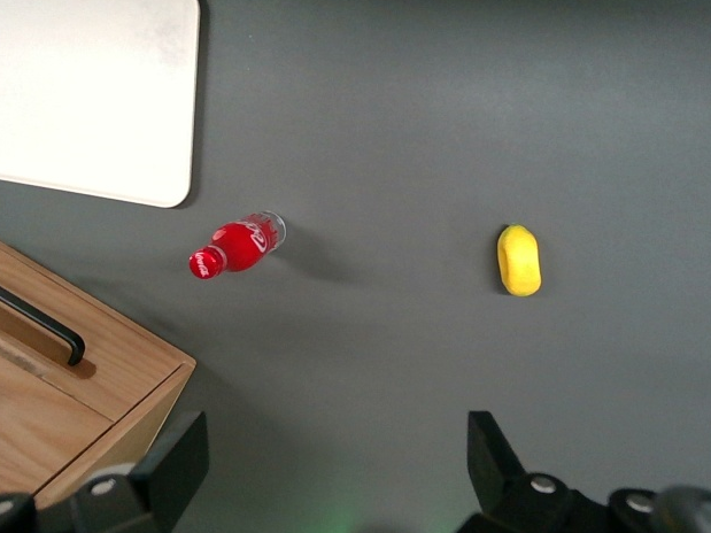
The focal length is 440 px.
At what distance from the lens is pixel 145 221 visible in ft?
1.907

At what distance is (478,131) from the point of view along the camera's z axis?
516mm

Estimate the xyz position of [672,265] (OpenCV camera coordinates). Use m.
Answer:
(0.389, -0.001, 0.533)

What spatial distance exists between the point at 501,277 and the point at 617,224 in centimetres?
15.4

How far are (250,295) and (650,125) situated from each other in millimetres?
526

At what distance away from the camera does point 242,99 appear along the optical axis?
532mm

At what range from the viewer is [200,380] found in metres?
0.632

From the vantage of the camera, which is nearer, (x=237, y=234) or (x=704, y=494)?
(x=704, y=494)

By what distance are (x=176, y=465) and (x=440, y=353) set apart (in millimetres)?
502

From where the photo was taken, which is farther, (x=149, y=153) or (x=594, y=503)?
(x=149, y=153)

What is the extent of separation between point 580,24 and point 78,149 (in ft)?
2.028

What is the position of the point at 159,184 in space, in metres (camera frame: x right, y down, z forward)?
(-0.251, -0.105, 0.566)

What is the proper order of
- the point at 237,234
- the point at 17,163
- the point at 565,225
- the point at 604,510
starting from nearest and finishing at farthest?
the point at 604,510 < the point at 237,234 < the point at 565,225 < the point at 17,163

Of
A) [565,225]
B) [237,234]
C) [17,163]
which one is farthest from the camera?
[17,163]

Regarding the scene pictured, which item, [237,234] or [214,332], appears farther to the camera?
[214,332]

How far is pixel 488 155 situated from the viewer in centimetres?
52.2

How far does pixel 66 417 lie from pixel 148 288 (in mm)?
206

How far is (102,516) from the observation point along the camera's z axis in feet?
0.279

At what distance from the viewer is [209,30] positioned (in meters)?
0.517

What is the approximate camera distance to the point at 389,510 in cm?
65.7

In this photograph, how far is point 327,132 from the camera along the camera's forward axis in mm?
532

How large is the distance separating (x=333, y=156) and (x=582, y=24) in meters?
0.312

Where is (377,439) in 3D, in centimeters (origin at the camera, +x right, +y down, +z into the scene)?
(3.1, 24.7, 62.9)
